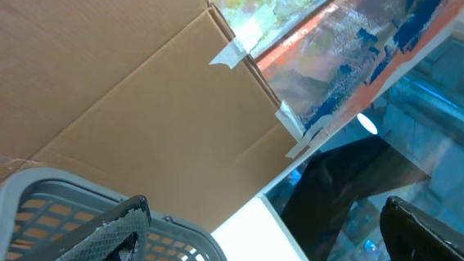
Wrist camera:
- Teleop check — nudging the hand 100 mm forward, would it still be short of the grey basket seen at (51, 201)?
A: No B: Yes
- B: Yes
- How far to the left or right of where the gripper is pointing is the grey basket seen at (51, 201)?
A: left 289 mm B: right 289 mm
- A: left 289 mm
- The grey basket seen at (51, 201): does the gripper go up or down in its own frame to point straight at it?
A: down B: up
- A: down
